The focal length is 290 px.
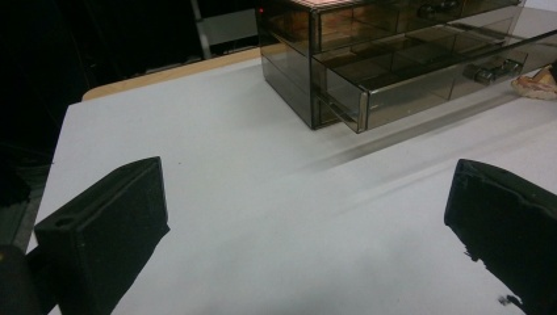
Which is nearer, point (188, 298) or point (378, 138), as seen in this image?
point (188, 298)

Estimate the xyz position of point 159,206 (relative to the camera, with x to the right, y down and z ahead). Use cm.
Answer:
(-3.5, 1.5, 8.5)

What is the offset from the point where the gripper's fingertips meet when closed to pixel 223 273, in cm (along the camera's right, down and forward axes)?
(-4.2, 6.1, 5.4)

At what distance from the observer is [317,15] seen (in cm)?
20.3

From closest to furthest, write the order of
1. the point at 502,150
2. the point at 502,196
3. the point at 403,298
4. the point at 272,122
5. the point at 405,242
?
the point at 502,196 → the point at 403,298 → the point at 405,242 → the point at 502,150 → the point at 272,122

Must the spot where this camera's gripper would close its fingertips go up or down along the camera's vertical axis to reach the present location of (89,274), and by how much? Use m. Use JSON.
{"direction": "down", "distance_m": 0.017}

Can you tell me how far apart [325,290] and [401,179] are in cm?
10.3

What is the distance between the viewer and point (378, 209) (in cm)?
19.2

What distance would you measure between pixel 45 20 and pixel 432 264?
1320 mm

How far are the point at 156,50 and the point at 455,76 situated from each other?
5.368 feet

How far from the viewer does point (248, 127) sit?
28.0 centimetres

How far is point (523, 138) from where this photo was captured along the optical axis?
231 mm

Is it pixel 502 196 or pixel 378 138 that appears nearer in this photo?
pixel 502 196

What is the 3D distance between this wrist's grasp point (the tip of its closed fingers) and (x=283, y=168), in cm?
11.8

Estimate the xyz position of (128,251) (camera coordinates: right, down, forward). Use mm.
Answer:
(-38, 24, 72)

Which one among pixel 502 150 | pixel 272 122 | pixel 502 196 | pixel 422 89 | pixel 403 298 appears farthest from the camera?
pixel 272 122

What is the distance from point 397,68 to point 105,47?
1429 millimetres

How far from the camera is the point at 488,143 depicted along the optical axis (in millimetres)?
231

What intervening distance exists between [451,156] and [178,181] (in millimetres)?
219

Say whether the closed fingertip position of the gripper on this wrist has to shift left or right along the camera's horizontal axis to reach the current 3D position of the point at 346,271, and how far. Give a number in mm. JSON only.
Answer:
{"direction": "right", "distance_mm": 29}

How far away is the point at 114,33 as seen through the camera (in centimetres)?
137.6

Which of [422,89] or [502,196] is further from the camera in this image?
[422,89]

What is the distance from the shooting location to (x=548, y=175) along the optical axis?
0.20 meters

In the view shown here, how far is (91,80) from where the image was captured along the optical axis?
120.4cm

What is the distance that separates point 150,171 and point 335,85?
167 mm

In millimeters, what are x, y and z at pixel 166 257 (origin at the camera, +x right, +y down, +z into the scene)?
(-71, 63, 179)

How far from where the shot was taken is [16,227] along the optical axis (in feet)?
3.31
